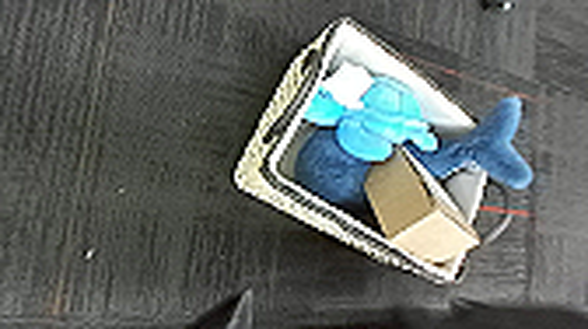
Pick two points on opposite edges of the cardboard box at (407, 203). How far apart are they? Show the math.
True size ≈ 19.5 cm
Edge pixels: (379, 165), (448, 257)
Size in pixels = sqrt((448 - 379)^2 + (257 - 165)^2) = 115 px
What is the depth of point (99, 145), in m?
0.490
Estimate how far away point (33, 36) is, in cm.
46.4
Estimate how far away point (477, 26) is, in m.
0.815
